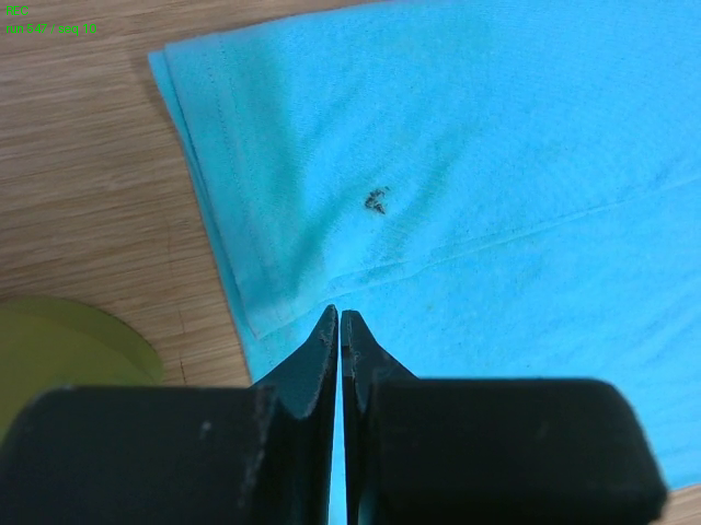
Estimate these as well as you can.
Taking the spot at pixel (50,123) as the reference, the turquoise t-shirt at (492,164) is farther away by 1.3 inches.
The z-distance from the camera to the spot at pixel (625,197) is 8.2 inches.
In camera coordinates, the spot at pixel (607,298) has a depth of 9.1 inches.
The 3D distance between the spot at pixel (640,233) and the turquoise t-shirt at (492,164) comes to 3.7 inches.
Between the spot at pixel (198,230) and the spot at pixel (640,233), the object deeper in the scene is the spot at pixel (640,233).
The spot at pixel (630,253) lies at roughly 8.7 inches from the camera.
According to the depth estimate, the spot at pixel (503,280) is 8.4 inches from the camera.
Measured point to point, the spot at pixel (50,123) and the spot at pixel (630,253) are 10.5 inches apart.
